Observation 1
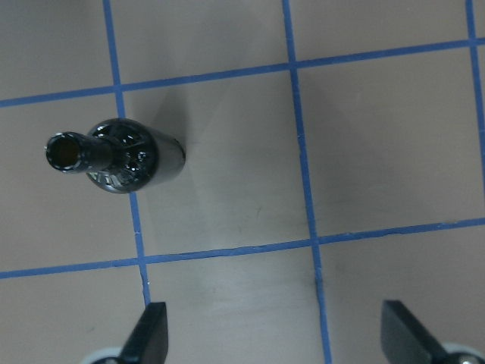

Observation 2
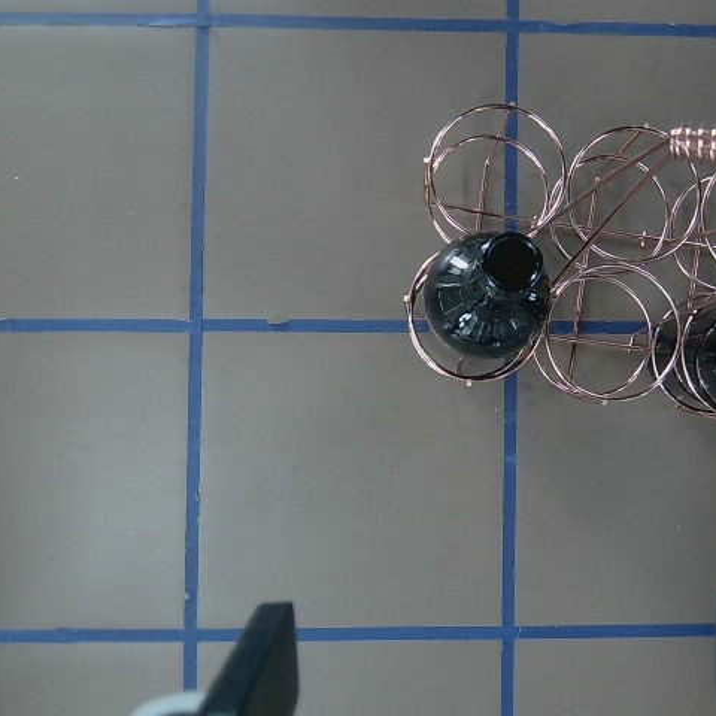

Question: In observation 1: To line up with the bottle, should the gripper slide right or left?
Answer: left

